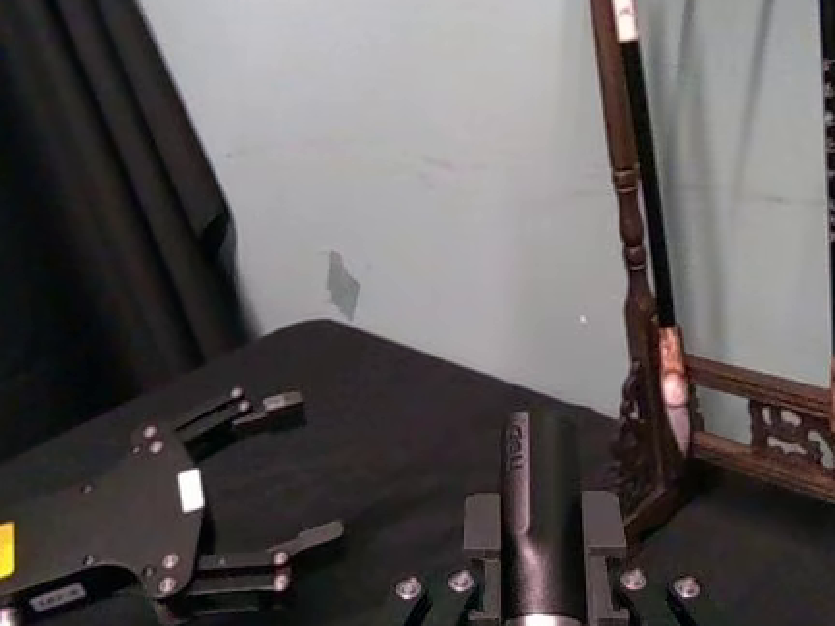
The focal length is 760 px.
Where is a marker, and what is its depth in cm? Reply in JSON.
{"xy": [546, 532], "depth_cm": 14.8}
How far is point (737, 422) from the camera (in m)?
0.42
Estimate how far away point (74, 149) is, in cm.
85.0
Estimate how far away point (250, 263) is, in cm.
93.7
